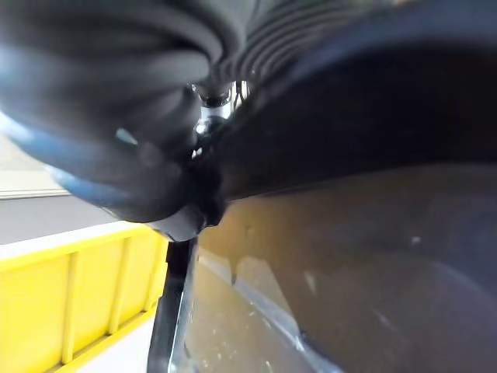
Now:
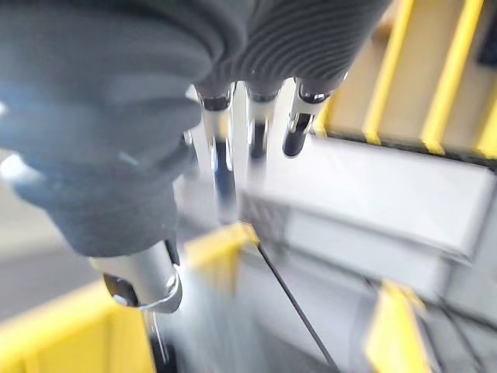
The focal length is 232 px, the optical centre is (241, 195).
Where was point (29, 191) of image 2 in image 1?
moved
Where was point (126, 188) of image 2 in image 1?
moved
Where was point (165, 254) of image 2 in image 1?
on the gripper
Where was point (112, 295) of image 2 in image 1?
moved
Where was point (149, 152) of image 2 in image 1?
moved
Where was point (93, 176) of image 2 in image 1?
moved
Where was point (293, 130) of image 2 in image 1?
moved
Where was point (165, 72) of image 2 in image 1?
moved
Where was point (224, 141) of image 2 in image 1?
moved
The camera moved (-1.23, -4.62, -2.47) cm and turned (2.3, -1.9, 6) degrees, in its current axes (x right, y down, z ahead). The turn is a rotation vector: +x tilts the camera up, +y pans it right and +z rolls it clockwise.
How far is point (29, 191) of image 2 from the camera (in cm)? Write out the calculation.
Same point in image 1: it moved, so can't triangulate
Estimated depth: about 4.7 cm
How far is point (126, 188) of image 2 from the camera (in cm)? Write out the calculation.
Same point in image 1: it moved, so can't triangulate
Estimated depth: about 5.8 cm
